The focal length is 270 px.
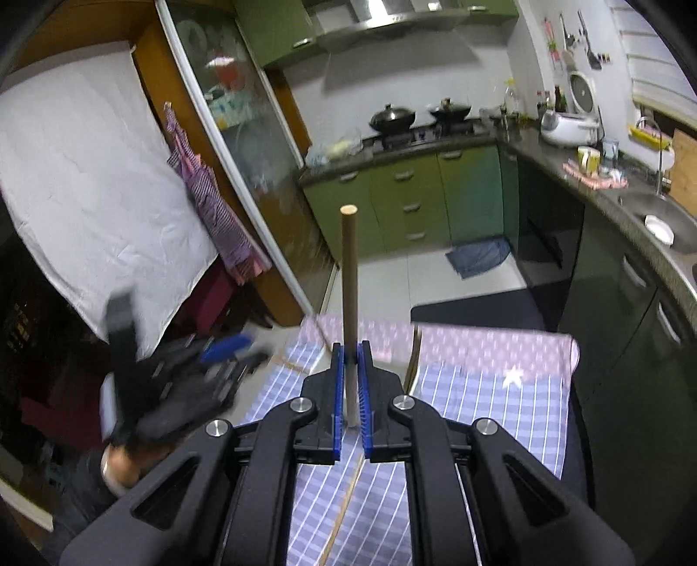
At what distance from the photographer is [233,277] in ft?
4.996

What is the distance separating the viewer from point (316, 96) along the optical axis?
164.2 cm

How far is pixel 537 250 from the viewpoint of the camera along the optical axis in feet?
3.652

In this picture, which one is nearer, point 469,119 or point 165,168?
point 165,168

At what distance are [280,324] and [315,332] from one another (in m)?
1.215

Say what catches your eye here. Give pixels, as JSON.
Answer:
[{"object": "wooden handle", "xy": [350, 278]}]

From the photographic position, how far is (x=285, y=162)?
1.538 metres

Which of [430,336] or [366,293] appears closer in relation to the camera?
[430,336]

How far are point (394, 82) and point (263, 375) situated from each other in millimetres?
2200

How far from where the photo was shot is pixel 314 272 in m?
1.721

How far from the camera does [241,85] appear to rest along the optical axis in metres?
1.122

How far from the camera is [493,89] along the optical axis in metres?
1.362

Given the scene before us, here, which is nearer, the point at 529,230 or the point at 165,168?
the point at 165,168

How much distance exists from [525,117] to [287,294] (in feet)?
6.897

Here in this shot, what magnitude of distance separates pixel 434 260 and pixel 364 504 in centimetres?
171.0

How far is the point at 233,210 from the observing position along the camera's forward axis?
118.8 cm

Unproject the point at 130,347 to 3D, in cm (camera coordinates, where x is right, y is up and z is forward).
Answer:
(-14.0, -3.9, 12.9)

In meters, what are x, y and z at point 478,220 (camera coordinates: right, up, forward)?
(0.893, 0.449, 1.614)
